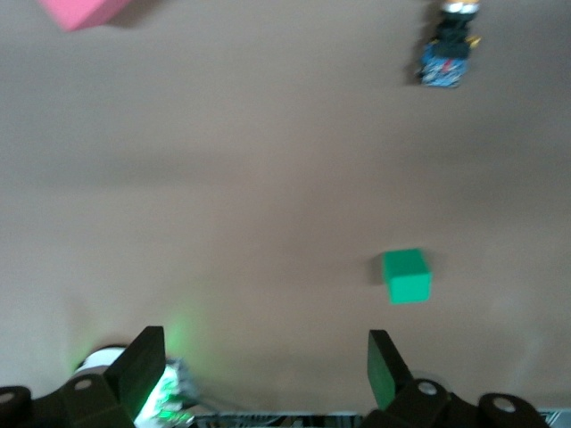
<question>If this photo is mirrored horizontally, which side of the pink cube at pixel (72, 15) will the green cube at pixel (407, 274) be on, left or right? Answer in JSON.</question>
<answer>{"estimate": "left"}</answer>
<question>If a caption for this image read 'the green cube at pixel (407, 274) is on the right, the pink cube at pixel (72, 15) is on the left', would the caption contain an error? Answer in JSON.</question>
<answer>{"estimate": "no"}</answer>
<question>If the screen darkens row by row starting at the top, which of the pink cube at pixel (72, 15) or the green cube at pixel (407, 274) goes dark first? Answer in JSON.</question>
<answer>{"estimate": "the pink cube"}</answer>
